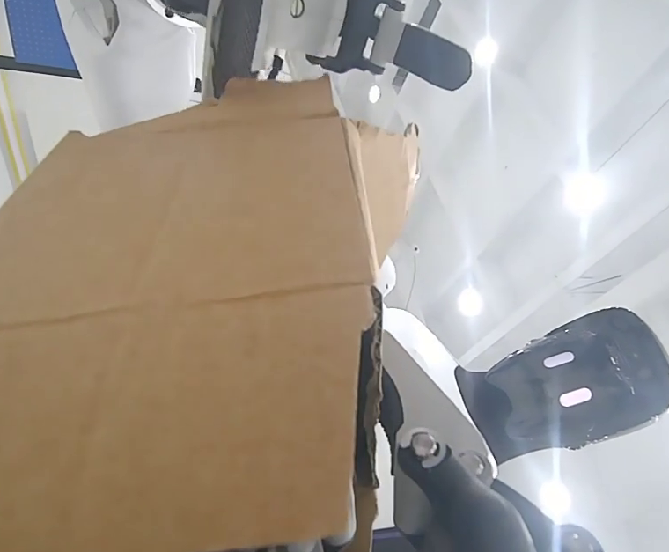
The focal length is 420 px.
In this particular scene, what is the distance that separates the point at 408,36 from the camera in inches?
8.79

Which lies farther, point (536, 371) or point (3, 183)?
point (3, 183)

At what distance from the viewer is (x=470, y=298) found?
5.180 m

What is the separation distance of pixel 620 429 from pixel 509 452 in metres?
0.139

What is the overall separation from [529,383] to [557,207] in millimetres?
4518

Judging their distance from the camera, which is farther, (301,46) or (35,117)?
(35,117)

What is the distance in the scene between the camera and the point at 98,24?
0.305 meters

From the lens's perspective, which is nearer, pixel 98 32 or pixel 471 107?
pixel 98 32

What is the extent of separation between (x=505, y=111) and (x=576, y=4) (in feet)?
3.659

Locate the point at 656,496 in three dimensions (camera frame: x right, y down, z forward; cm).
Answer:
(291.9, 197.1, 325.6)

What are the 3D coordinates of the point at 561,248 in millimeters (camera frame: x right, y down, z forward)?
(2432, -310, 4390)

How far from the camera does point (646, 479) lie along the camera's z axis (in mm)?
3353

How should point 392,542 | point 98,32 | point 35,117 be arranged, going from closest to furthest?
point 98,32
point 392,542
point 35,117

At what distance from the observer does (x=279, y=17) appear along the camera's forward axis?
208mm

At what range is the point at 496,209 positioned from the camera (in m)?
4.904

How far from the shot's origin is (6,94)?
3.129m

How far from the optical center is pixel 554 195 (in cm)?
442.1

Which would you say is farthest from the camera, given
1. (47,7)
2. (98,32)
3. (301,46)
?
(47,7)

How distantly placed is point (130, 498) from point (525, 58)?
550.9 cm

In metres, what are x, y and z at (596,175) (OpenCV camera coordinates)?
(2.621, -1.023, 4.125)

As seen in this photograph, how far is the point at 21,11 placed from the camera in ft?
8.896

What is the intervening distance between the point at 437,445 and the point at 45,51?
3690 millimetres

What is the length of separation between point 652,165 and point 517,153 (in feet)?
4.440
